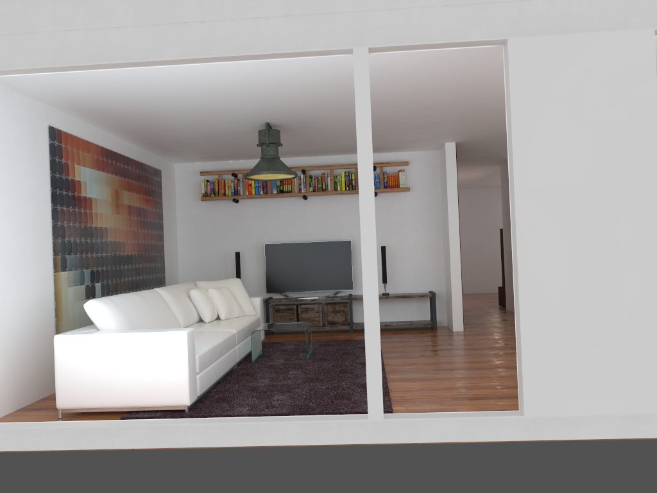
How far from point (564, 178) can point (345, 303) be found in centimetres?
501

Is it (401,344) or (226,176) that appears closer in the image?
(401,344)

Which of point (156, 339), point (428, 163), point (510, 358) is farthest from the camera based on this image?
point (428, 163)

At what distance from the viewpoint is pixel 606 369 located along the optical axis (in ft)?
10.2

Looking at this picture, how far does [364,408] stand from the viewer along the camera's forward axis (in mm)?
3948

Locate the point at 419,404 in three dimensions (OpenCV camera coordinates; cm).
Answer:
(65, 113, 406)

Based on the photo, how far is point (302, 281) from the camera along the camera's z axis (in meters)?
8.02

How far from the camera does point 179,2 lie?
11.1 ft

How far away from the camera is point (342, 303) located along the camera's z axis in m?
7.89

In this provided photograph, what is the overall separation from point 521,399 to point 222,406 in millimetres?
2123

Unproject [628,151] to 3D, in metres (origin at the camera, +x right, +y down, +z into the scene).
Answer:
(1.64, -0.52, 3.11)

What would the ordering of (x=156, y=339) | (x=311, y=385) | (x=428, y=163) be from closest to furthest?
(x=156, y=339)
(x=311, y=385)
(x=428, y=163)

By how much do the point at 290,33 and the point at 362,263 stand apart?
4.64ft

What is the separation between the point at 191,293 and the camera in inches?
239

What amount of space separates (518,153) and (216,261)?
5.85 meters

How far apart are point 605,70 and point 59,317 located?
4607 millimetres

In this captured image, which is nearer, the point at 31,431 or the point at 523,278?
the point at 523,278

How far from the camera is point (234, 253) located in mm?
8278

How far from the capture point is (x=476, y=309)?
10135mm

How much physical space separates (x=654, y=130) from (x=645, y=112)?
0.11 m

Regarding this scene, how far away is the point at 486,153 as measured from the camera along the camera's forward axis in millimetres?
8530

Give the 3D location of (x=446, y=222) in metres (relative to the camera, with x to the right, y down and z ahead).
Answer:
(1.61, -0.33, 7.72)

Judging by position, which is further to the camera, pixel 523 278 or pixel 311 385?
pixel 311 385
